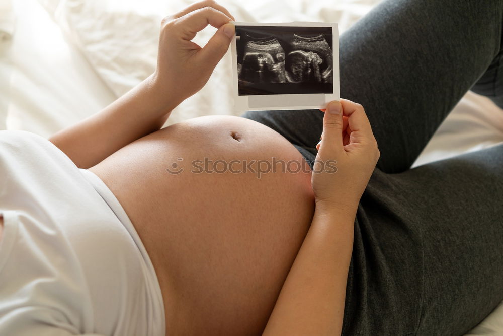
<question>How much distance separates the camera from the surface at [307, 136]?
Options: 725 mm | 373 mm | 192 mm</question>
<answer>725 mm</answer>
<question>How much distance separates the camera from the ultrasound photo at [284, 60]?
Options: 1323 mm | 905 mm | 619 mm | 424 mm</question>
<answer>619 mm</answer>
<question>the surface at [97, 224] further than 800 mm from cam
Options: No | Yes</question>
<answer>No</answer>
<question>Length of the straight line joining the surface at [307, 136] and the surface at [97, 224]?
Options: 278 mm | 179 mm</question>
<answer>278 mm</answer>
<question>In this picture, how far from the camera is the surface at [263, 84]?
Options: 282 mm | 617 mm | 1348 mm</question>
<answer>617 mm</answer>
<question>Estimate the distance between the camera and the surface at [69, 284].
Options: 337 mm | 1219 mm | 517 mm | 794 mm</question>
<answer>517 mm</answer>
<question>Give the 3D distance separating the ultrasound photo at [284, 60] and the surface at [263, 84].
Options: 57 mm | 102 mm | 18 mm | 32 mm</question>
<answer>32 mm</answer>
